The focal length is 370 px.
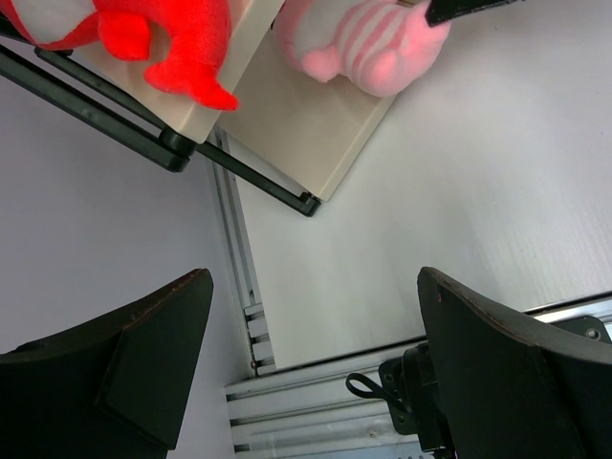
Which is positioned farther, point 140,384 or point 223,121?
point 223,121

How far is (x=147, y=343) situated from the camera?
0.094 meters

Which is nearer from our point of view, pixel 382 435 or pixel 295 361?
pixel 382 435

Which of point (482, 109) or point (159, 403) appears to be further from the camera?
point (482, 109)

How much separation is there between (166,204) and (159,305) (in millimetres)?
428

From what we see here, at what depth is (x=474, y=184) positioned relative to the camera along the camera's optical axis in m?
0.369

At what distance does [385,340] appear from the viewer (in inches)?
15.37

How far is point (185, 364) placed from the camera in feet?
0.396

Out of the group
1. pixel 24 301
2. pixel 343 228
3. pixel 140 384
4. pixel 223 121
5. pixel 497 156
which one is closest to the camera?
pixel 140 384

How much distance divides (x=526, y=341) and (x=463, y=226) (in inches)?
12.34

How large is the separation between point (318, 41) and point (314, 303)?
0.281 metres

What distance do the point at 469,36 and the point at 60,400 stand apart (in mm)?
452

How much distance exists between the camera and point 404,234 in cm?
39.5

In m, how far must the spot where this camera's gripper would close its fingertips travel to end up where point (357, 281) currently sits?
0.272

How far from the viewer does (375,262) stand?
1.334ft

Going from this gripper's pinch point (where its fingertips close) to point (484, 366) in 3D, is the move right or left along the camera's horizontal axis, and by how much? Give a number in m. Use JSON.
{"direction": "right", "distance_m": 0.041}

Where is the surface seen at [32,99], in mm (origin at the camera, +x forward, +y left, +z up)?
(386, 291, 136)

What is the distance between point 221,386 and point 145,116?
1.147 ft

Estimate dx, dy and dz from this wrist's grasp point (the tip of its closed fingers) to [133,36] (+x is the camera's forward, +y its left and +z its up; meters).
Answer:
(0.078, 0.110, 0.138)

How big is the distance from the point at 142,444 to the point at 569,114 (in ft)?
1.326

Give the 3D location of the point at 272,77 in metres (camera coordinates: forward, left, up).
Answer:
(0.474, 0.049, 0.194)

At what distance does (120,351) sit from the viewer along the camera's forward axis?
8.1cm

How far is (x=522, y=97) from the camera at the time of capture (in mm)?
358

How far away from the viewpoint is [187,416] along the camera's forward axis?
0.422 metres

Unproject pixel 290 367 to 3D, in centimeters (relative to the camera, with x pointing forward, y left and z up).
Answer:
(44.2, 2.4, -16.3)

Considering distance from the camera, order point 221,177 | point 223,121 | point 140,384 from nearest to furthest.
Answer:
point 140,384 → point 223,121 → point 221,177

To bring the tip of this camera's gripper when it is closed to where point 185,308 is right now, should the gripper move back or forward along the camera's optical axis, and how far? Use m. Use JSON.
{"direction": "back", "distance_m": 0.029}
